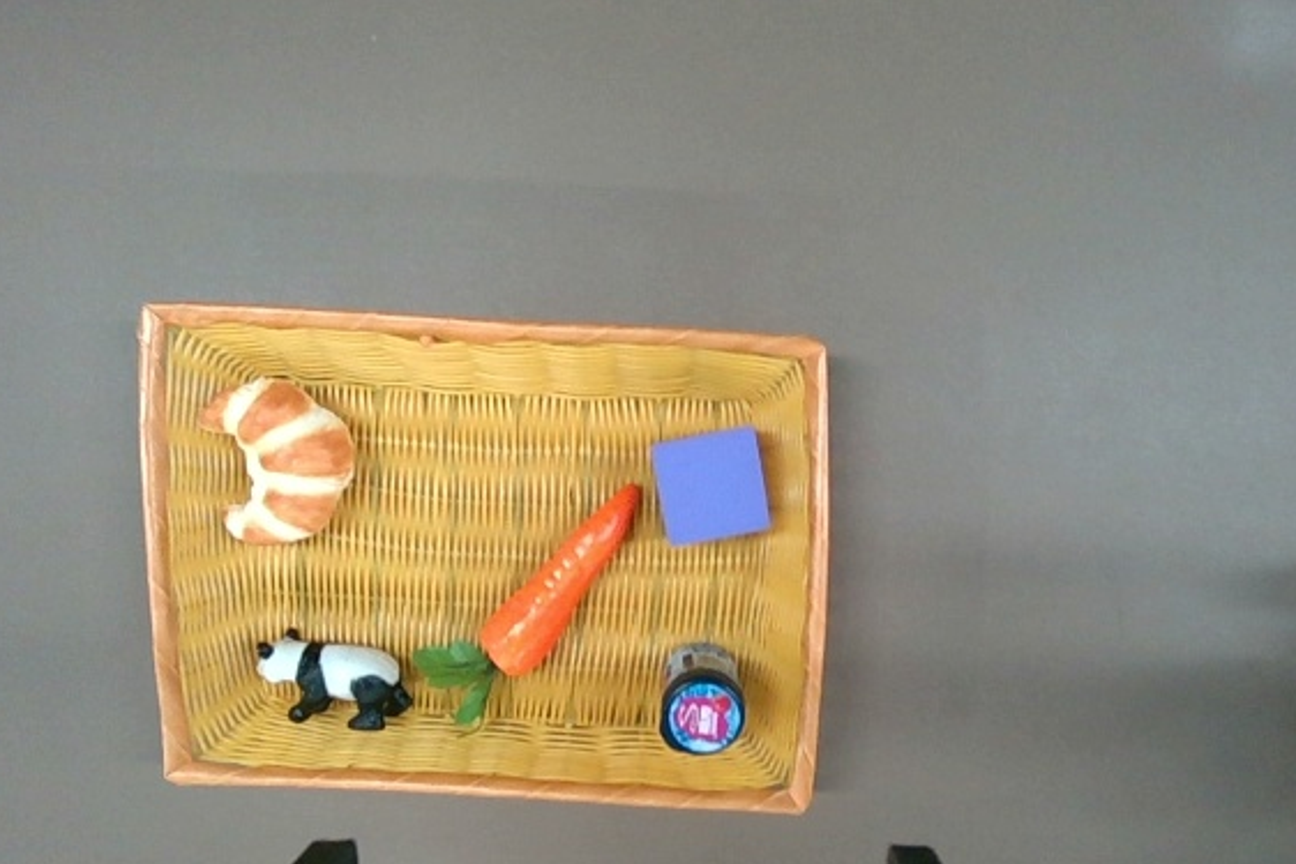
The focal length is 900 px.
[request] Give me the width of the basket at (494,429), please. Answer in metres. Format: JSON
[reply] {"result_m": 0.277}
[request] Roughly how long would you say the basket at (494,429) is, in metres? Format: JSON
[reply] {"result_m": 0.396}
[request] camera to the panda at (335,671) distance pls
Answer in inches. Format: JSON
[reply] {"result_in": 21.9}
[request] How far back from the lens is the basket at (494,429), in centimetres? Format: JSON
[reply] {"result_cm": 57.2}
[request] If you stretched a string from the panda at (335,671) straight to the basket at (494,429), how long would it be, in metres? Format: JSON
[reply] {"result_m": 0.182}
